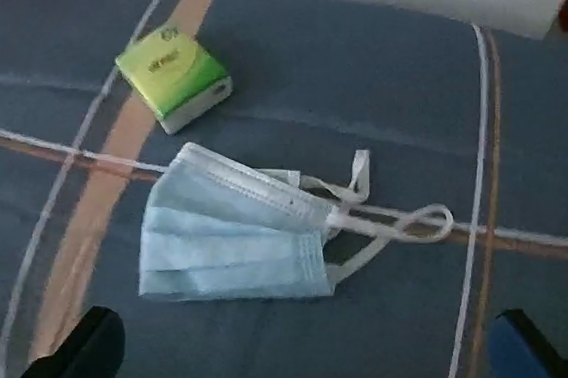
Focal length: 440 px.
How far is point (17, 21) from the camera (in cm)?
34.1
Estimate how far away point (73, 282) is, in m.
0.231
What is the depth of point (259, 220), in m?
0.219
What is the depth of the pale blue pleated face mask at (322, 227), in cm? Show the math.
Physical size: about 16.4 cm
Endpoints: (143, 219), (448, 233)
Size in pixels = sqrt((448 - 143)^2 + (233 - 219)^2) = 305 px
Depth = focal length * physical size / size in pixels = 440 * 16.4 / 305 = 23.7 cm
